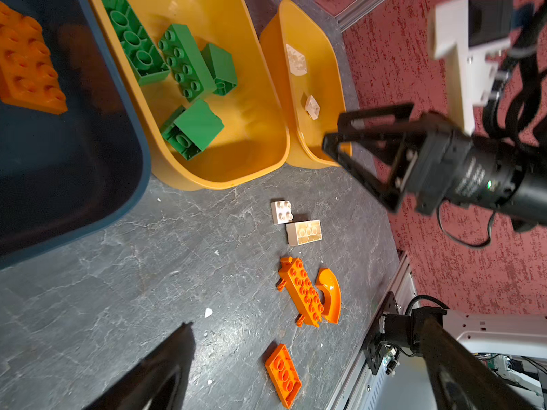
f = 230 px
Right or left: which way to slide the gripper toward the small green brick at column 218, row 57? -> Left.
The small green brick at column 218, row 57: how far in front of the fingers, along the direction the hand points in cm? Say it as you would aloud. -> Twenty-five centimetres.
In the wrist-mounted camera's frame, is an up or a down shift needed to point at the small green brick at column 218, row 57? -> Up.
